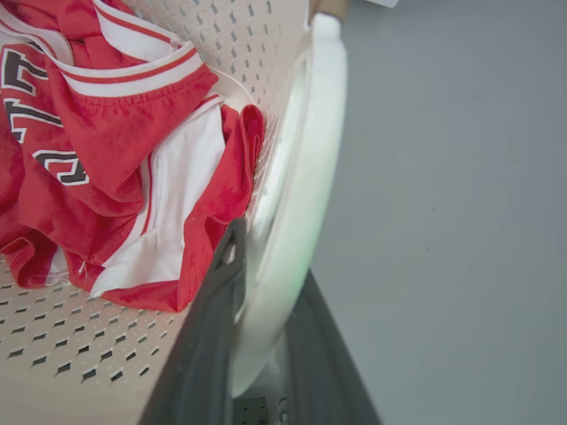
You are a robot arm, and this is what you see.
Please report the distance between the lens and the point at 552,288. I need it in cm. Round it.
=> Roughly 37 cm.
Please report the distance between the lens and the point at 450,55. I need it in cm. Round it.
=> Roughly 42 cm.
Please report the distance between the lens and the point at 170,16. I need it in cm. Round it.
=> Roughly 19 cm.
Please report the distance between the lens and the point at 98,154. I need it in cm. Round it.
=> Roughly 17 cm.
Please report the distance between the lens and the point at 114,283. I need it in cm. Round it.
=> Roughly 18 cm.
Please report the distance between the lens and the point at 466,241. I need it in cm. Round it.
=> Roughly 36 cm.
